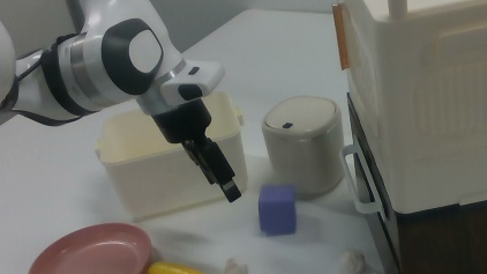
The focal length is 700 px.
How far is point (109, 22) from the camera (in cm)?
87.0
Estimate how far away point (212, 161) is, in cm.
100.1
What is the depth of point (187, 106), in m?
0.99
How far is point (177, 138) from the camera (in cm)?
100.3
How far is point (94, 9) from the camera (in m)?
0.89
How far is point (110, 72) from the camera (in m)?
0.84
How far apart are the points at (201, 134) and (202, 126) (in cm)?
1.2
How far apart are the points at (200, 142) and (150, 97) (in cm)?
9.7
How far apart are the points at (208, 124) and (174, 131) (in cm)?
5.0
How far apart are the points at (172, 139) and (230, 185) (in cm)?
10.7
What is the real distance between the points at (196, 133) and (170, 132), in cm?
3.7
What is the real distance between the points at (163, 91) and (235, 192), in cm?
18.5
